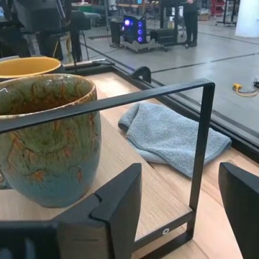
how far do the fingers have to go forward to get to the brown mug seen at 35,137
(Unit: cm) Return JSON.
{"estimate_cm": 6.3}
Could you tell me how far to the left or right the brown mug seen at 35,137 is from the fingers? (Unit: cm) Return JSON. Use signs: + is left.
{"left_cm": 10.1}
